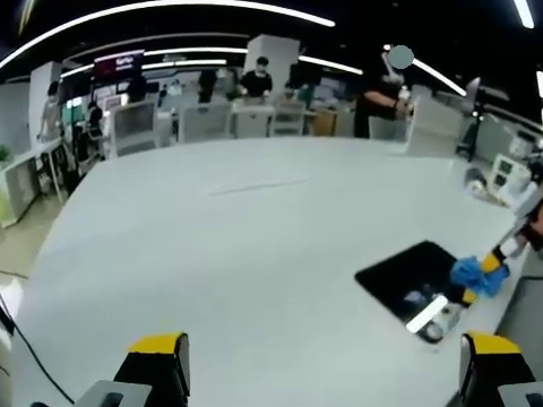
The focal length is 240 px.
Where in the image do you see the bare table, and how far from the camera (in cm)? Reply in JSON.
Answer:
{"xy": [238, 258], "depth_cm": 37.2}

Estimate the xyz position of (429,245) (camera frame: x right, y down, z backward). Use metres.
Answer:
(0.312, 0.080, -0.398)

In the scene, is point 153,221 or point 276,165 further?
point 276,165

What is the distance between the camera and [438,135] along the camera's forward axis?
120.9 cm

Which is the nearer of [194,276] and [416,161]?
[194,276]

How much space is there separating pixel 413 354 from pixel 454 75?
5957 mm

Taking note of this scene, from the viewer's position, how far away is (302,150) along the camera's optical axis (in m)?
1.03

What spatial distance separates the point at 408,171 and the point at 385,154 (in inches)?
10.99

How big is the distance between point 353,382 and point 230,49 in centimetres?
563.1

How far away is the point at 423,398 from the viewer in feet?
0.48

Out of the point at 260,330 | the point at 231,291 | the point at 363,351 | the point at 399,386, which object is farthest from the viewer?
the point at 231,291

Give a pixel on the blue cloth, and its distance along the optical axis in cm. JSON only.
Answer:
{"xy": [480, 276], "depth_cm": 27.8}

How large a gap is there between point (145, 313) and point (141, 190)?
446 millimetres

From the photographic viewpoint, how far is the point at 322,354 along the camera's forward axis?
21.9cm

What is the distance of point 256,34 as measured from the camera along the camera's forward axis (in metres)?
4.10

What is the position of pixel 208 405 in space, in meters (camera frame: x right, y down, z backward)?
(-0.073, 0.187, -0.165)

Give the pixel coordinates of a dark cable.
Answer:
[33, 354]

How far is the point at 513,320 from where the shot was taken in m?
0.20

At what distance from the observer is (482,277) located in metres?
0.28

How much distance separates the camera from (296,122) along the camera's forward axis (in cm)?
367.4
